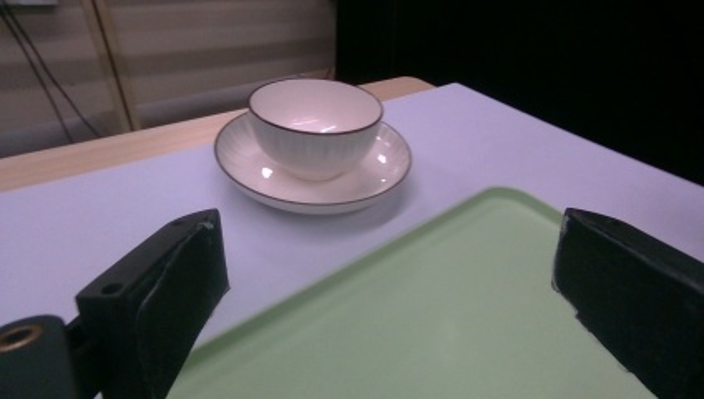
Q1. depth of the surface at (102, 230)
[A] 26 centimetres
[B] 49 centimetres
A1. [A] 26 centimetres

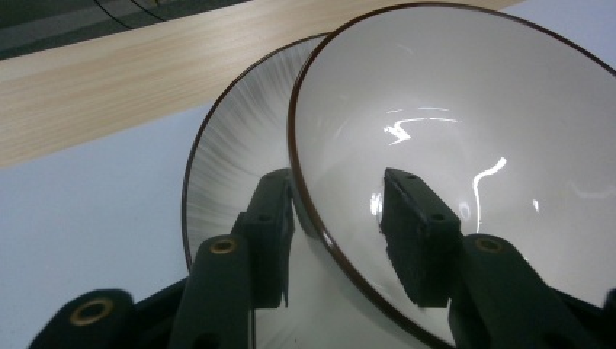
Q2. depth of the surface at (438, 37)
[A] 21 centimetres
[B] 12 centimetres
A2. [B] 12 centimetres

